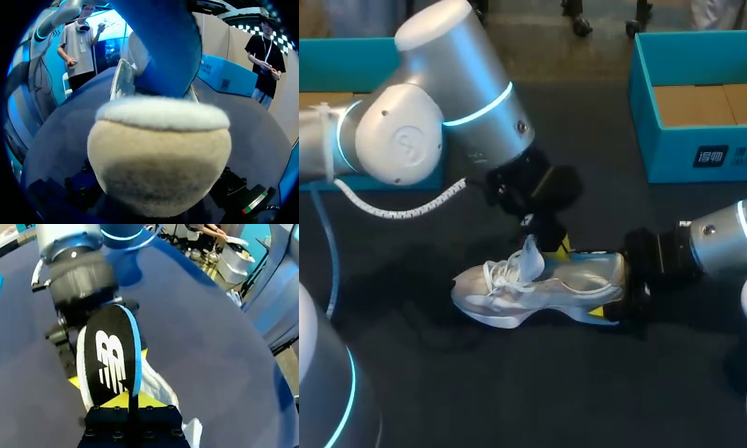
Estimate the distance from the camera to the black insole at 111,355.
Answer: Approximately 12.5 cm
Estimate the distance from the camera to the surface at 134,253.
Answer: Approximately 43.3 cm
Estimate the distance from the camera to the surface at 212,276.
Answer: Approximately 175.7 cm
Estimate the distance from the camera to the surface at 173,280.
Answer: Approximately 38.4 cm
Estimate the distance from the camera to the surface at 128,403.
Answer: Approximately 9.7 cm
Estimate the distance from the camera to the surface at 133,377.
Answer: Approximately 11.2 cm
Checking: how far is the surface at 128,403 from the black insole at 111,355?
Answer: Approximately 4.5 cm
